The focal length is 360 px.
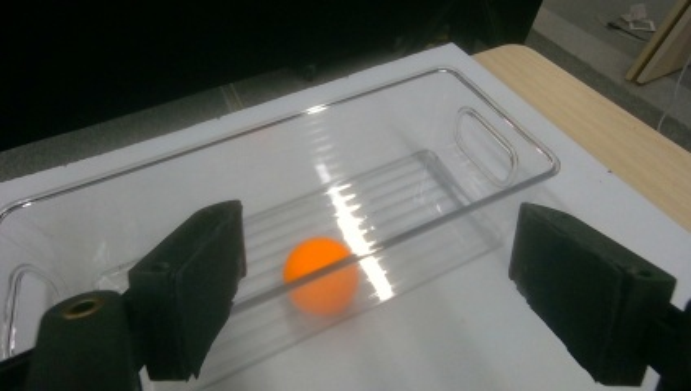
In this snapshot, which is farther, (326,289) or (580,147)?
(580,147)

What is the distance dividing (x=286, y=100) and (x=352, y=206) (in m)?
0.135

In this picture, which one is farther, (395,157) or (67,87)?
(67,87)

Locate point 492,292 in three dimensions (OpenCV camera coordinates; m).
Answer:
(0.088, 0.058, 0.209)

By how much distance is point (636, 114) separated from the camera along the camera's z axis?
1.293 m

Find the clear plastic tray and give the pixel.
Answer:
(507, 147)

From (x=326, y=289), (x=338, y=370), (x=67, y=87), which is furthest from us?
(x=67, y=87)

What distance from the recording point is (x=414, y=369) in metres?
0.186

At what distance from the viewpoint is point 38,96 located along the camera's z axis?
3.473ft

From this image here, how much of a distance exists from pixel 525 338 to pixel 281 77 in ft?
4.510

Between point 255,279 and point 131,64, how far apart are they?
1168 millimetres

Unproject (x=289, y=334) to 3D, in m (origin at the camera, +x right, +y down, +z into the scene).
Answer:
(-0.031, 0.077, 0.196)

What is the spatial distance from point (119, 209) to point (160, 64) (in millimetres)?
1140

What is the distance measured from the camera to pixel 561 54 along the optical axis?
60.56 inches

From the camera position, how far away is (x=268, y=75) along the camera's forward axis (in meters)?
1.408

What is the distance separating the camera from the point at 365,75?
34.3 centimetres

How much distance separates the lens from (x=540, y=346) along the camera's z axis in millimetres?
191

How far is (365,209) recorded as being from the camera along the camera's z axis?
24.6 centimetres
